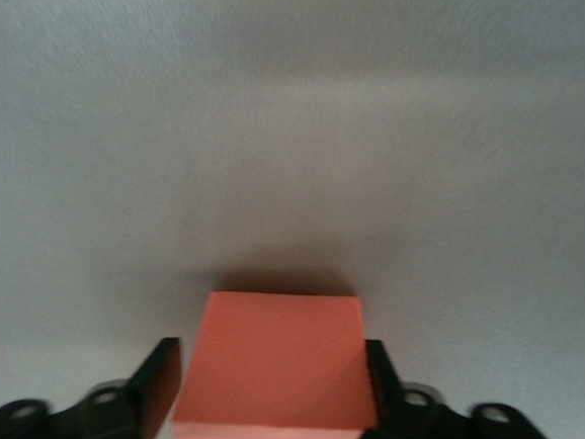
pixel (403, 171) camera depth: 13.6 cm.
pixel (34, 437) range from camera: 9.8 cm.
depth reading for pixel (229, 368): 12.9 cm.
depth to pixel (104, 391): 11.1 cm.
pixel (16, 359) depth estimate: 19.8 cm.
